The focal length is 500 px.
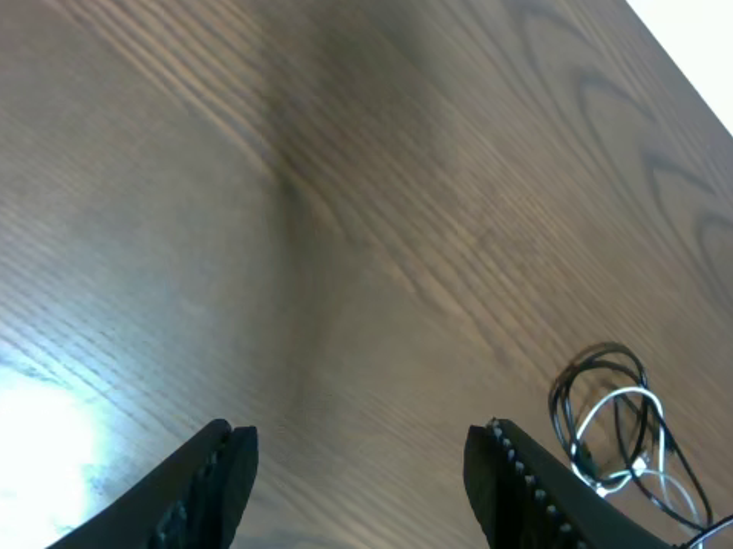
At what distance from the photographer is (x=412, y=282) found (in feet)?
1.275

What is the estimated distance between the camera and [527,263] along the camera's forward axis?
42.8cm

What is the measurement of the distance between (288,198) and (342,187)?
41 mm

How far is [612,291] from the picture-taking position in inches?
18.31

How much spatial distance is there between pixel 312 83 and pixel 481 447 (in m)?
0.319

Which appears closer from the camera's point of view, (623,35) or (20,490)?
(20,490)

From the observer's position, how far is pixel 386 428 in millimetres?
382

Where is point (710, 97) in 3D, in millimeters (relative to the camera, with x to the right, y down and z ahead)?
(349, -180, 501)

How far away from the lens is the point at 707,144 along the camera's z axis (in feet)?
1.678

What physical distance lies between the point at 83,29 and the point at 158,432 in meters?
0.259

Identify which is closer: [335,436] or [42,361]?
[42,361]

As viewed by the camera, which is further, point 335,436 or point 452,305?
point 452,305

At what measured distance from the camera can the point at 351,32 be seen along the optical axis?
1.209 feet

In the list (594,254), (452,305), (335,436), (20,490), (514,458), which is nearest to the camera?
(514,458)

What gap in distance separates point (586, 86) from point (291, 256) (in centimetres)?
31.5

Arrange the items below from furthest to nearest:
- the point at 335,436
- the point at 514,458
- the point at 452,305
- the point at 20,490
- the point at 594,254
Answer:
the point at 594,254 → the point at 452,305 → the point at 335,436 → the point at 20,490 → the point at 514,458

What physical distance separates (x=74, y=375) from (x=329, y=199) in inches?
7.96

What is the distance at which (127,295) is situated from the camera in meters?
0.315

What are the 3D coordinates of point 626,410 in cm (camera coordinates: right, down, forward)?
(24.8, 13.0, 47.3)

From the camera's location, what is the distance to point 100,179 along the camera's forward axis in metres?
0.309

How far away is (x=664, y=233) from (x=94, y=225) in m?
0.500

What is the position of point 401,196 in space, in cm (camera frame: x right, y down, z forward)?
(2.7, -6.0, 38.5)

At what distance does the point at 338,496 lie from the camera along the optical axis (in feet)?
1.208
